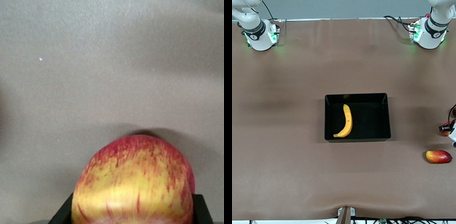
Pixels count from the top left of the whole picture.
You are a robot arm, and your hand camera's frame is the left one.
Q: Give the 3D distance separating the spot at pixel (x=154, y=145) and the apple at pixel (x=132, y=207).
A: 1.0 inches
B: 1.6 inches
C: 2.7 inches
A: B
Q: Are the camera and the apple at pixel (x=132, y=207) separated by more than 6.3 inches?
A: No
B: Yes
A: A
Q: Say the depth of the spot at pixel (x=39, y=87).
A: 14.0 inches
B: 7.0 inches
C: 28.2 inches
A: B
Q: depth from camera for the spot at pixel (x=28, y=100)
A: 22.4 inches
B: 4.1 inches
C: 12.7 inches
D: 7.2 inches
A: D
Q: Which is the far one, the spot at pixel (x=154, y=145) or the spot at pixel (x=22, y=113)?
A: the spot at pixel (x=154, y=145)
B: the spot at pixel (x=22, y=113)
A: B
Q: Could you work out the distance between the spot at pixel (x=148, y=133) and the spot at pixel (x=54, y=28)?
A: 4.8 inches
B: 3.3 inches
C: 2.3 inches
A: B
